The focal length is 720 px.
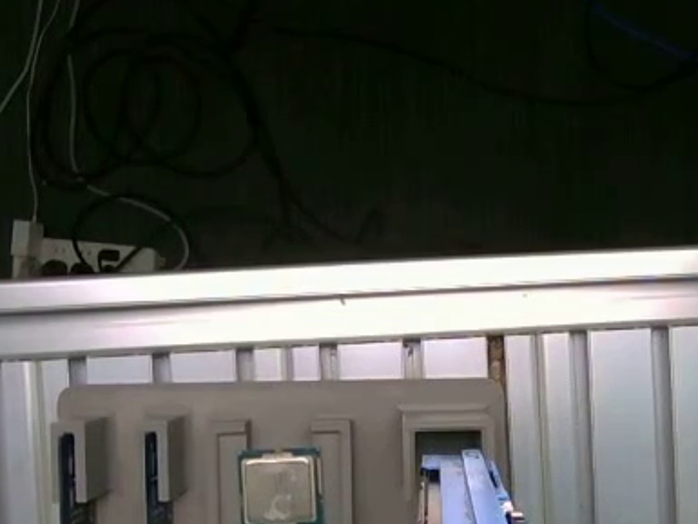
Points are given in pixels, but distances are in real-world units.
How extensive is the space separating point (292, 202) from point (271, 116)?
14.5 centimetres

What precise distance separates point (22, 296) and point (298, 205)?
0.864 meters

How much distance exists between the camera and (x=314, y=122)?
1224 mm

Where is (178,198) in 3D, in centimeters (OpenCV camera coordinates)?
(-27.5, -10.0, 123.3)

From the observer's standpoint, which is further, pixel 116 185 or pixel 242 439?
pixel 116 185

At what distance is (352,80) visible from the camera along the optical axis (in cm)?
122.5

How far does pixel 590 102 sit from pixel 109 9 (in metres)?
0.807

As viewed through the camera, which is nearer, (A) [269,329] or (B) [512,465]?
(B) [512,465]

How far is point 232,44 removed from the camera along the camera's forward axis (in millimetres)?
1248

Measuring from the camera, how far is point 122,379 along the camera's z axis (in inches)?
13.76

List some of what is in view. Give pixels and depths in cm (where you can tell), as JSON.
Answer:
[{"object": "disk", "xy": [463, 503]}, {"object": "square chip", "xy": [276, 490], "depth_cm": 31.9}]

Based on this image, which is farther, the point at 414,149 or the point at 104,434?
the point at 414,149

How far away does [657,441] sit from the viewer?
1.070 ft

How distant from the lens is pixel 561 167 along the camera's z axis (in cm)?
118.5

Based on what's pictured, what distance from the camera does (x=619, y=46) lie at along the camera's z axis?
1192 mm

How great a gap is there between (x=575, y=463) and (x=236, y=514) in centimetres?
16.1

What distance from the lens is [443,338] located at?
340mm

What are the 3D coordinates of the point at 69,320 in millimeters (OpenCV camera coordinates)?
(-132, 29, 356)
